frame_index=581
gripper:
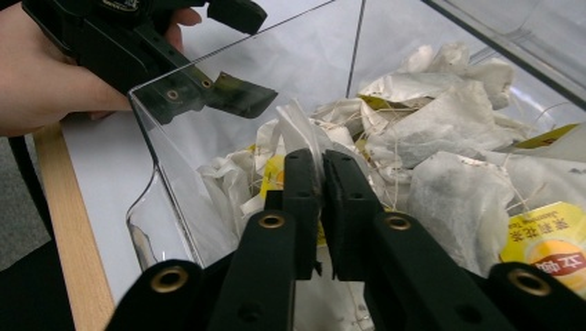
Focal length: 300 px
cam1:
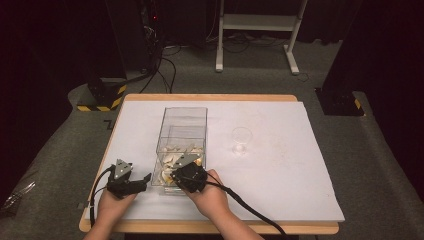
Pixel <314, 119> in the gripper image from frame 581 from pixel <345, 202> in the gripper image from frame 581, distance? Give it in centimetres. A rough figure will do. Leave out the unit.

7

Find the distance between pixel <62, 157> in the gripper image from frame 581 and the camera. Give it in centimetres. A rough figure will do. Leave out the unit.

22

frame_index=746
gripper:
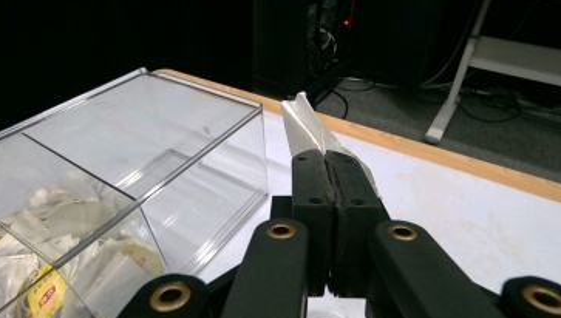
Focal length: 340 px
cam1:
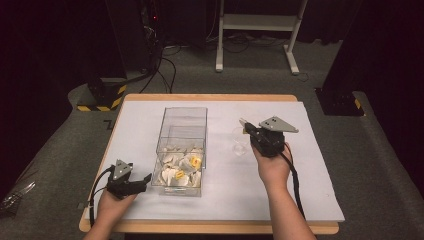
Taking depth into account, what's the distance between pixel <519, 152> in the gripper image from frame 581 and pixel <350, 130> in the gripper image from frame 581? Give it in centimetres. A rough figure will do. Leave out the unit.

7

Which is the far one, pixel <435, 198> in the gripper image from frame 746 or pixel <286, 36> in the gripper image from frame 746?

pixel <286, 36> in the gripper image from frame 746

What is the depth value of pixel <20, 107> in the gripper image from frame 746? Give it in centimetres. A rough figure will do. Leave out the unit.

106

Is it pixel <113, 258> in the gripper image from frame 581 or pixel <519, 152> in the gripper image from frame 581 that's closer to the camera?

pixel <519, 152> in the gripper image from frame 581

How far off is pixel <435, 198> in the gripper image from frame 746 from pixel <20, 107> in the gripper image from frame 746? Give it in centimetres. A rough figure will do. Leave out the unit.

120

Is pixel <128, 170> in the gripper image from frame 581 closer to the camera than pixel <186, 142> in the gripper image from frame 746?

Yes

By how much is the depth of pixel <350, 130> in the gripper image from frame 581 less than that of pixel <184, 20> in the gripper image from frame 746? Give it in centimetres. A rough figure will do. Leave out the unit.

123

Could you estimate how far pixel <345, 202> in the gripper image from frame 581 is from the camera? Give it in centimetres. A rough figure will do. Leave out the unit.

8

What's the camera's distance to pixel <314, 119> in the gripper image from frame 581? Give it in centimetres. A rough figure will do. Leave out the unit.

14

